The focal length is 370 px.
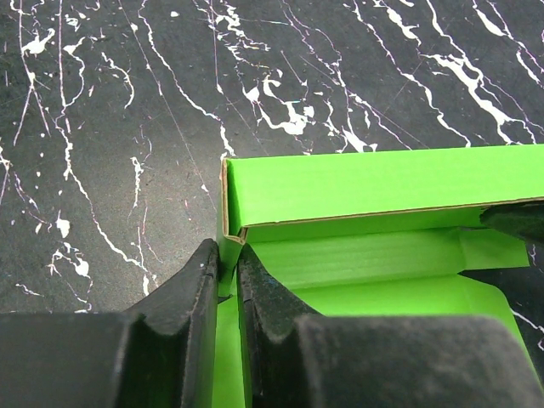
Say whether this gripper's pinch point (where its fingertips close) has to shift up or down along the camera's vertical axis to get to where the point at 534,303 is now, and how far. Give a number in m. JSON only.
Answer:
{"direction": "down", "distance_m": 0.033}

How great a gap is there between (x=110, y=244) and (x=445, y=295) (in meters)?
0.165

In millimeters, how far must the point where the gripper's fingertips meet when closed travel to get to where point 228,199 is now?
46

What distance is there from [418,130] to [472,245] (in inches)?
2.98

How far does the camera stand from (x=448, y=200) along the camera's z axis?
10.9 centimetres

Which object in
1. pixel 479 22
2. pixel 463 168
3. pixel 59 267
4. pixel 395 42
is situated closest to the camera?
pixel 463 168

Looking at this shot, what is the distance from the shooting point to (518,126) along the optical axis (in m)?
0.252

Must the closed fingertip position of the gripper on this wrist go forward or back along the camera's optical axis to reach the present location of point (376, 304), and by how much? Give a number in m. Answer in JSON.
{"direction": "forward", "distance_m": 0.034}

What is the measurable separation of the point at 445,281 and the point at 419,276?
14 millimetres

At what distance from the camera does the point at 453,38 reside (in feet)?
0.885

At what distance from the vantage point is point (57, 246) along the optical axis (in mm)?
158

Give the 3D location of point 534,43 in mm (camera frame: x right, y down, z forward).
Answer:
(189, -116, 287)

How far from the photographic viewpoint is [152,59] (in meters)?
0.206

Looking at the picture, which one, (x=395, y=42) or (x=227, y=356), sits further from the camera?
(x=395, y=42)

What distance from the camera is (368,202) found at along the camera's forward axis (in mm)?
104

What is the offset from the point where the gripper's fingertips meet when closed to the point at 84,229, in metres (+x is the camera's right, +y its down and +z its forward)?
(-0.069, -0.007, 0.015)

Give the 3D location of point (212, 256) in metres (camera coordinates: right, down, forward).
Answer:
(-0.021, 0.018, 0.126)

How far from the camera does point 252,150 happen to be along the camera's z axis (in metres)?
0.200

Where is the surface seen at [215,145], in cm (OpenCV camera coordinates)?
(-3.1, -3.1, 19.5)

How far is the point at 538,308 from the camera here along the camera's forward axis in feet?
0.672

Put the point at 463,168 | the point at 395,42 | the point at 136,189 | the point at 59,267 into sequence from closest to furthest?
1. the point at 463,168
2. the point at 59,267
3. the point at 136,189
4. the point at 395,42

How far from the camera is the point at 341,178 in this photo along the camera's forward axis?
0.350 feet

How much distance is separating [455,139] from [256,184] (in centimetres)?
17.9

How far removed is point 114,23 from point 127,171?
9.8 cm

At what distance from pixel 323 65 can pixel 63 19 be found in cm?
15.8

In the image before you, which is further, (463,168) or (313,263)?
(313,263)
